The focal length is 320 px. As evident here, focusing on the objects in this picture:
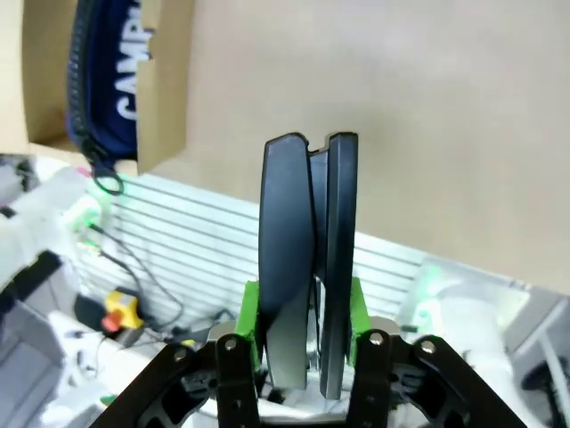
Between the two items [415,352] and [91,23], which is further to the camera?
[91,23]

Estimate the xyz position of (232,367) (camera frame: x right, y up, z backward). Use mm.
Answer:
(-17, -46, -94)

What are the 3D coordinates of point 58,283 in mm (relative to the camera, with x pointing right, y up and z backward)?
(-1802, -490, -2103)

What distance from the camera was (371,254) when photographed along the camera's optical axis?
1.690 feet

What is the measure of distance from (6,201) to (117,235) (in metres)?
1.917

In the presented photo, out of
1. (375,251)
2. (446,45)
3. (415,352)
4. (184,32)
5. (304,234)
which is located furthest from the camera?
(375,251)

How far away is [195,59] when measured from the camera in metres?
0.293

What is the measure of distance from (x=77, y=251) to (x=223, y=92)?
50.3cm

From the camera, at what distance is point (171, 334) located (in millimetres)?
737

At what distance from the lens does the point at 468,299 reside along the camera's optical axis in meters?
0.465

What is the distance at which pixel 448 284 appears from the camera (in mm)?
495

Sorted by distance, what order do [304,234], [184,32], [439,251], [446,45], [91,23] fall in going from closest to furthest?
[304,234] < [91,23] < [446,45] < [184,32] < [439,251]

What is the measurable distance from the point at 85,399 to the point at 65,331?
0.206 metres

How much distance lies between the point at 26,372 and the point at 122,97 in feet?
11.941

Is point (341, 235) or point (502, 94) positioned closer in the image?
point (341, 235)

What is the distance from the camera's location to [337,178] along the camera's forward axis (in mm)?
107

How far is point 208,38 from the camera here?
280 mm

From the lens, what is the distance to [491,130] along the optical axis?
0.257 metres

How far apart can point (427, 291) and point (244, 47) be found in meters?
0.464

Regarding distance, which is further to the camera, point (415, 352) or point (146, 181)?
point (146, 181)

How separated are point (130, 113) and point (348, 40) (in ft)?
0.690

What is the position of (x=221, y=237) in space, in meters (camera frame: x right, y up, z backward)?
(-0.113, -0.029, -0.568)

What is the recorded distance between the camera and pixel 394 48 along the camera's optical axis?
0.813ft
